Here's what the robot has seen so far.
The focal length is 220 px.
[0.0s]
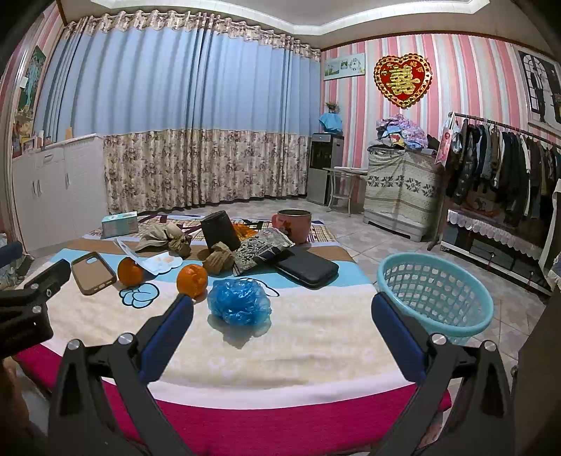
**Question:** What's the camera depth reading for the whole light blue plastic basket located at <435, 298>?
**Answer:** 0.39 m

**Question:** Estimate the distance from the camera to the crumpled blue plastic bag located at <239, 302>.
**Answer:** 0.24 m

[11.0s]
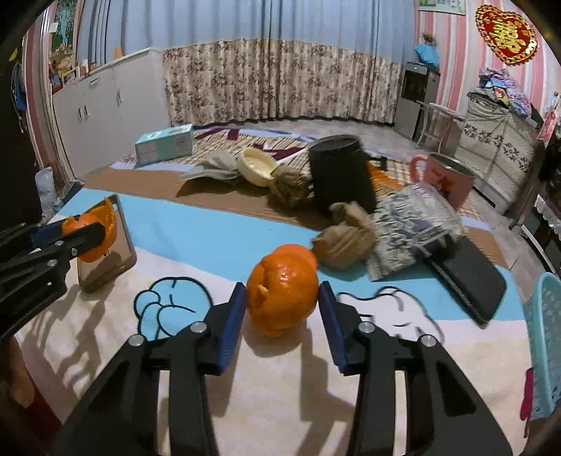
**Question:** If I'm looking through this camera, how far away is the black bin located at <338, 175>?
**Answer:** 0.20 m

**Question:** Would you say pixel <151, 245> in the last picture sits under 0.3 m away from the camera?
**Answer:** yes

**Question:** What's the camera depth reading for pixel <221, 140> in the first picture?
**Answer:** 2.42 m

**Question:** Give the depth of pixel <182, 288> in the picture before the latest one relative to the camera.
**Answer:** 0.27 m

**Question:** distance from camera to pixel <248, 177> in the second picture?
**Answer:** 0.25 m

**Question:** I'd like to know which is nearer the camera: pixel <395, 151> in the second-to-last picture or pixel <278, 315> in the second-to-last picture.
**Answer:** pixel <278, 315> in the second-to-last picture

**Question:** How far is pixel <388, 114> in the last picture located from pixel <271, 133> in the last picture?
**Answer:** 2.77 m

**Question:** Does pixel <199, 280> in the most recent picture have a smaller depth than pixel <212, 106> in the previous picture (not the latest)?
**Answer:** yes

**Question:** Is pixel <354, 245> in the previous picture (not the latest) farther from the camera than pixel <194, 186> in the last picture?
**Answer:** yes

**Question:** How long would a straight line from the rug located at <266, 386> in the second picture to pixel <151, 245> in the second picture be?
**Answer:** 0.17 m

